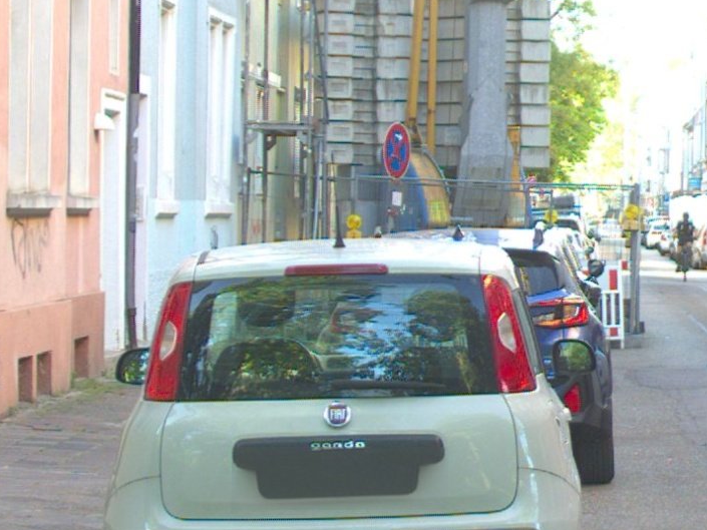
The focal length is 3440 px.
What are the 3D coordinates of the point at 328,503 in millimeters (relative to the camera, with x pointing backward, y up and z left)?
(-11322, -781, 83)

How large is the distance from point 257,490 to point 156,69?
20.9 metres

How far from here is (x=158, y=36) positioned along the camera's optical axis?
32.0 m

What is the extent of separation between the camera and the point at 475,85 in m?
46.3

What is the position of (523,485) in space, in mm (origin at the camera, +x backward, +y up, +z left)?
(-11355, -726, -564)

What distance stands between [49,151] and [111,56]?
4.20 metres

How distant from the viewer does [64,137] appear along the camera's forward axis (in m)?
26.2

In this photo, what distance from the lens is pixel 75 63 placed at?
87.7 ft

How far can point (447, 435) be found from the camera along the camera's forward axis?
11347mm

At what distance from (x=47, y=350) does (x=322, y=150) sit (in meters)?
24.6

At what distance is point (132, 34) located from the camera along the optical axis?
3054 centimetres

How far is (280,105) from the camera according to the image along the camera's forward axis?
43.4m

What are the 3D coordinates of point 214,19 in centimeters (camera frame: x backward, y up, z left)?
(-3651, 258, 147)

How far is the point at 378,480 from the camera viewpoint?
1129cm

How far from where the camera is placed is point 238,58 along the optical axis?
37.3 metres
